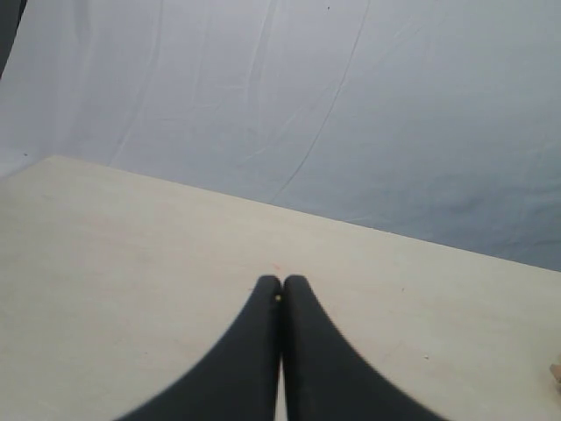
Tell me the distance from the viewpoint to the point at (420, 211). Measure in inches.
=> 29.0 inches
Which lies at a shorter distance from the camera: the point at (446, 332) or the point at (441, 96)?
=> the point at (446, 332)
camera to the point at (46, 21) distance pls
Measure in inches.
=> 26.2 inches
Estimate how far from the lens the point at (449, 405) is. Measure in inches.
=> 14.2 inches
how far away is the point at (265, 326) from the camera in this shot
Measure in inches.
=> 3.5 inches
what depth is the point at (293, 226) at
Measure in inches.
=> 24.3 inches
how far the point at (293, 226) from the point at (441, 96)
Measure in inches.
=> 12.0 inches
